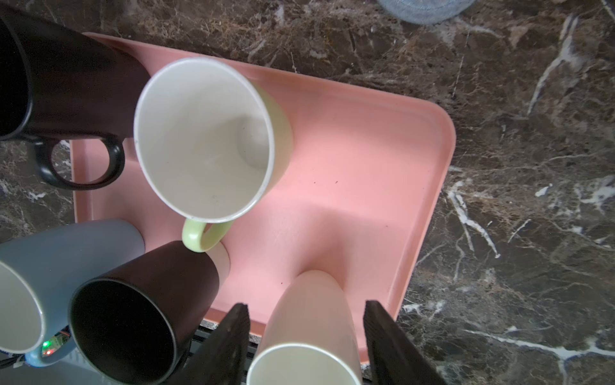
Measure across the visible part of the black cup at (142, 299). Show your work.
Physical size ≈ 8.1 cm
Edge pixels: (125, 263), (175, 366)
Size in the image = √((175 - 125)² + (366 - 263)²) = 114 px
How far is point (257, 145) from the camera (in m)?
0.22
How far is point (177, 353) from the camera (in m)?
0.16
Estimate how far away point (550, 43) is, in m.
0.17
